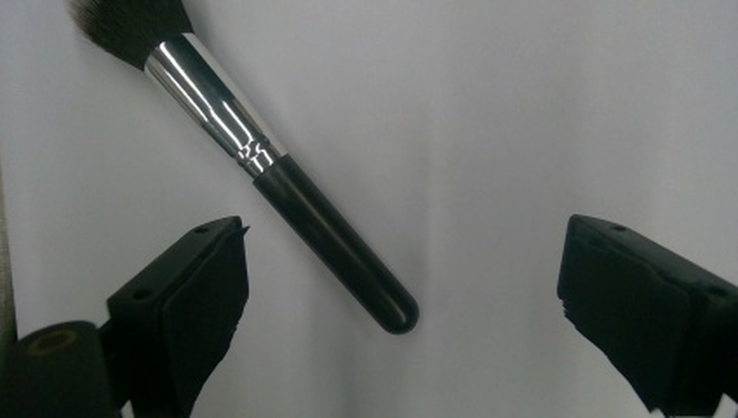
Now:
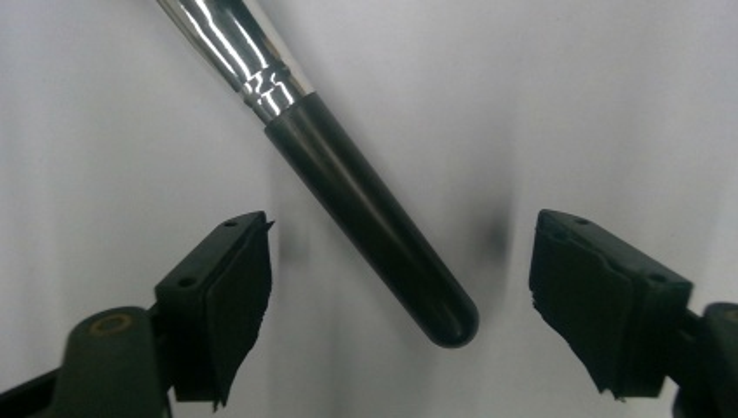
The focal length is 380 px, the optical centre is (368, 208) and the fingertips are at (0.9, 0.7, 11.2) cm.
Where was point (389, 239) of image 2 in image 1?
[348, 255]
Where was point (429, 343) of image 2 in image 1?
[385, 336]
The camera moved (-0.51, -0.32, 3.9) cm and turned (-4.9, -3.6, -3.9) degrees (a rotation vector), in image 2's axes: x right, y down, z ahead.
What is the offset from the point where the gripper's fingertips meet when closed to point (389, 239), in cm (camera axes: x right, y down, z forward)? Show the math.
Match in image 1: (348, 255)
Lens distortion: small
Without the rotation = (348, 255) rotated by (4.9, 3.6, 3.9) degrees = (370, 222)
Parallax in x = 370 - 389 = -19 px
Pixels from centre = 370 - 368 = 2 px
Depth = (focal length * move right - pixels from centre * move ahead) / parallax = (380 * (-0.51) - 2 * 3.9) / (-19) = (-193.8 - 7.8) / (-19) = -201.6 / (-19) = 10.6 cm
Right of the camera = (x - centre x) * depth / focal length = (389 - 368) * 10.6 / 380 = 0.6 cm
Down from the camera = (y - centre y) * depth / focal length = (239 - 208) * 10.6 / 380 = 0.9 cm
From the fingertips = (right, down, depth) - fingertips = (0.6, 0.9, 10.6) - (0.9, 0.7, 11.2) = (-0.3, 0.2, -0.6) cm
Is that point where the fingertips would close? yes
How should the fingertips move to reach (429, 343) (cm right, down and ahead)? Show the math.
Match in image 1: (385, 336)
Lens distortion: small
Without the rotation = (385, 336) rotated by (4.9, 3.6, 3.9) degrees = (401, 303)
Parallax in y = 303 - 343 = -40 px
Pixels from centre = 303 - 208 = 95 px
Depth = (focal length * move down - pixels from centre * move ahead) / parallax = (380 * (-0.32) - 95 * 3.9) / (-40) = (-121.6 - 370.5) / (-40) = -492.1 / (-40) = 12.3 cm
Right of the camera = (x - centre x) * depth / focal length = (429 - 368) * 12.3 / 380 = 2.0 cm
Down from the camera = (y - centre y) * depth / focal length = (343 - 208) * 12.3 / 380 = 4.4 cm
From the fingertips = (right, down, depth) - fingertips = (2.0, 4.4, 12.3) - (0.9, 0.7, 11.2) = (1.1, 3.7, 1.1) cm
Is that point where the fingertips would close? no
